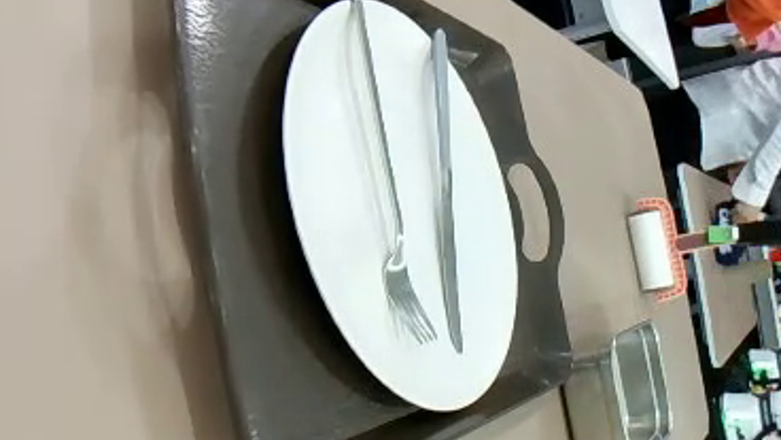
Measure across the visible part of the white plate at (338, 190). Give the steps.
Physical size ≈ 25.2 cm
Edge pixels: (334, 6), (467, 405)
Size in pixels = √((467 − 334)² + (405 − 6)²) = 421 px
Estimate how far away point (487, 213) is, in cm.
55.7
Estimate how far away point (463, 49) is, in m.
0.57
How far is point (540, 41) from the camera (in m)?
0.81
